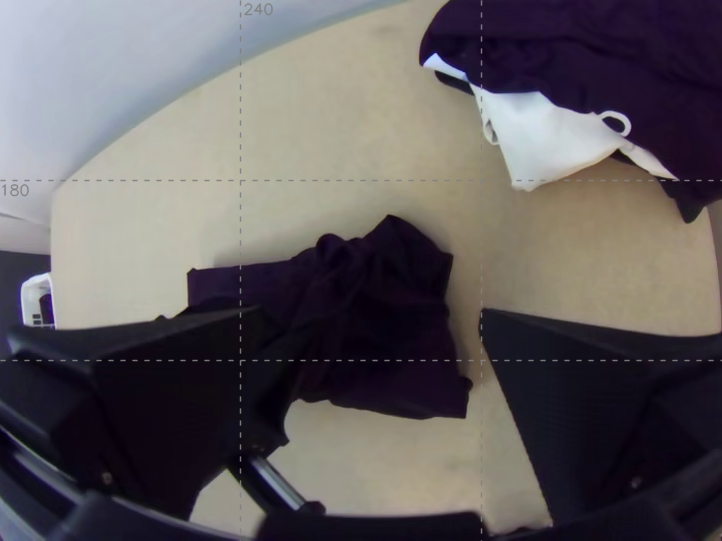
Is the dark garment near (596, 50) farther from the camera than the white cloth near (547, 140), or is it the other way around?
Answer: white cloth
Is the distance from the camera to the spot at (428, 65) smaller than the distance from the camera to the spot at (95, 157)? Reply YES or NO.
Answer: YES
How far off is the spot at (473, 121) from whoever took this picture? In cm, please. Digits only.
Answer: 30.5
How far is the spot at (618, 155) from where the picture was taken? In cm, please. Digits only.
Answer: 24.7
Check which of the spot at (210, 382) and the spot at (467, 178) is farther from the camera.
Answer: spot at (467, 178)
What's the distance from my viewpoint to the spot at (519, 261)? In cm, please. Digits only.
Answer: 29.5
